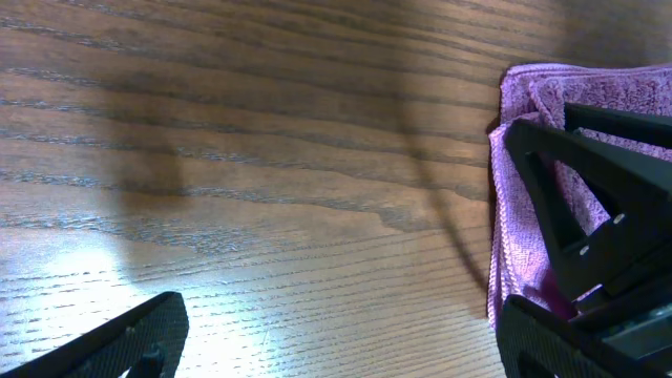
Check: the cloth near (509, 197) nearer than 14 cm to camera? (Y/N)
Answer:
N.
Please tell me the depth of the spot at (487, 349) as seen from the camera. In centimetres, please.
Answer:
20.0 cm, roughly.
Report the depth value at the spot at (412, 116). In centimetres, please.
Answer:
Roughly 15.6 cm from the viewpoint.
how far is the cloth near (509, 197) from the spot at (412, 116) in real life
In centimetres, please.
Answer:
roughly 7.2 cm
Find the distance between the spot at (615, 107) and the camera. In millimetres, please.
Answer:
The camera is 180 mm from the spot at (615, 107).
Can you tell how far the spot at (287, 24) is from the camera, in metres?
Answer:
Roughly 0.130 m.
